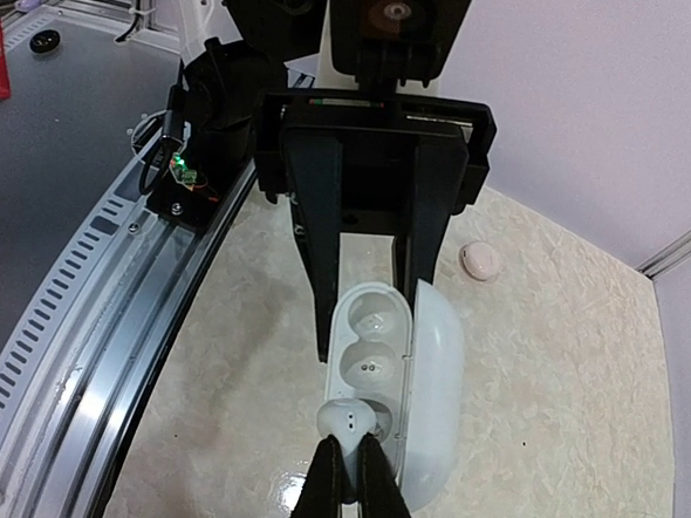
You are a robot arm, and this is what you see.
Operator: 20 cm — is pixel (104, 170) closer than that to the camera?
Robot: nope
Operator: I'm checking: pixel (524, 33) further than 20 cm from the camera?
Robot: yep
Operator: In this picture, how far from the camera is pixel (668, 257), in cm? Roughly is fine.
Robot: 60 cm
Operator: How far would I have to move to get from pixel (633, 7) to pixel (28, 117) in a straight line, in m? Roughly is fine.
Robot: 0.75 m
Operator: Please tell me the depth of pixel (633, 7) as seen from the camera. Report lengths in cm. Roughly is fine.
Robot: 33 cm
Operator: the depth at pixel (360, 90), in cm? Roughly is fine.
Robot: 15 cm
